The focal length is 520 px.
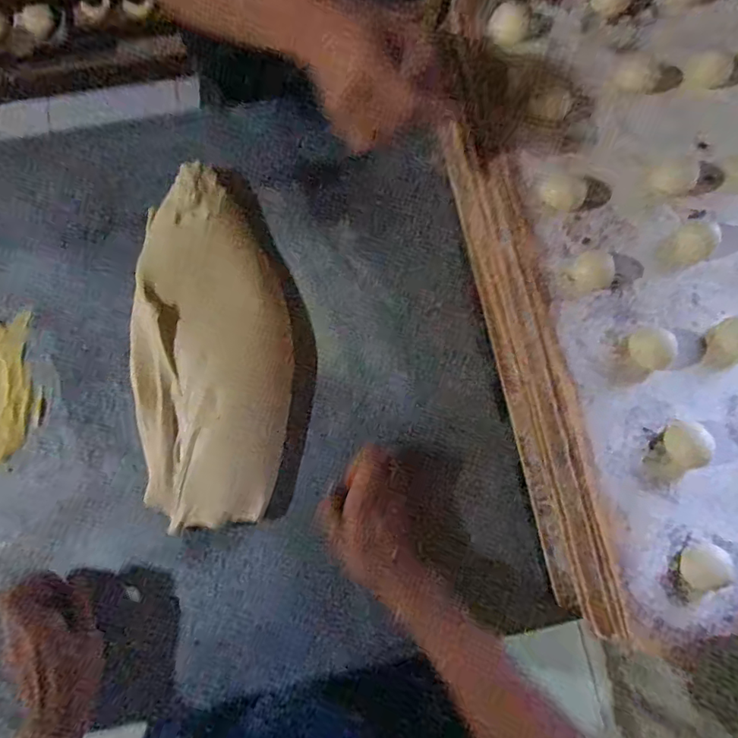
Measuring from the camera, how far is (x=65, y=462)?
1.645 feet

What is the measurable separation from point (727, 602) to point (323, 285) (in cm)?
45.2

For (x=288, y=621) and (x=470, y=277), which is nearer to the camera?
(x=288, y=621)

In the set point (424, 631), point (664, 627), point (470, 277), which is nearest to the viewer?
point (664, 627)

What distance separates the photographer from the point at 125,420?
0.510 metres

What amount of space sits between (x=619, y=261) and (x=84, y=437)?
53.0 cm

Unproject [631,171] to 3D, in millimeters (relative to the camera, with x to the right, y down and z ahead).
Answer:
(230, -174, 475)

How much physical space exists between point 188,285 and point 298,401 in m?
0.163

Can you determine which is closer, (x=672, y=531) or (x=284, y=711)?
(x=672, y=531)

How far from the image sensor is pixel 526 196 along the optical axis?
463mm

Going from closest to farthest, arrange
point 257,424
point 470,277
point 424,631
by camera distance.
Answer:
point 424,631, point 257,424, point 470,277

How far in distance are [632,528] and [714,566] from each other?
6.2cm

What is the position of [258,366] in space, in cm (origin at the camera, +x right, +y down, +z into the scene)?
(-11.5, -0.2, 52.5)

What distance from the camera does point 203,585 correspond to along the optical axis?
19.17 inches

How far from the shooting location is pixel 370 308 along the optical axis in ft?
1.886

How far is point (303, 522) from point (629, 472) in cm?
29.4

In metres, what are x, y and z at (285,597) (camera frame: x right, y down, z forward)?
(-0.083, 0.223, 0.495)

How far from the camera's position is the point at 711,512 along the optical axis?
1.386ft

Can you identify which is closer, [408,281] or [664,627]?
[664,627]

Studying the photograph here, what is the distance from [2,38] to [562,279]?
1674 millimetres

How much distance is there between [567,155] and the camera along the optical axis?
1.563 ft

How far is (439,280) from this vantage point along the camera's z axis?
58.5 cm

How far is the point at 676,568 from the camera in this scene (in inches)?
15.93
